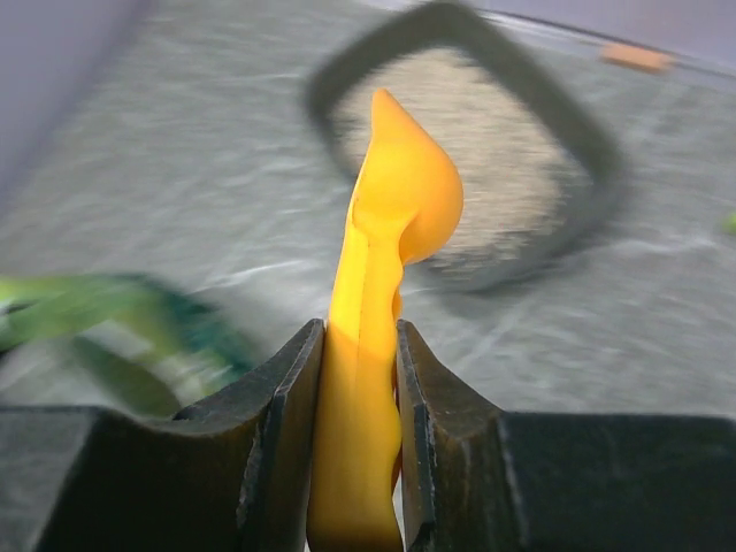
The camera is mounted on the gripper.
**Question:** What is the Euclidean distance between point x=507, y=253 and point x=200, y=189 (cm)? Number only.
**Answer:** 40.7

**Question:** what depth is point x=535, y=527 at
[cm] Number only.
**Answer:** 2.9

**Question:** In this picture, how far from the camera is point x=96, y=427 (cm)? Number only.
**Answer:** 3.3

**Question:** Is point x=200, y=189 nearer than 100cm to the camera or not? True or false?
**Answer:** true

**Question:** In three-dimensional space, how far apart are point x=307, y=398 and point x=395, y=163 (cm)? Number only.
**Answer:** 10.4

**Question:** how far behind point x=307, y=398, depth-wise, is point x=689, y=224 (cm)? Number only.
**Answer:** 38.6

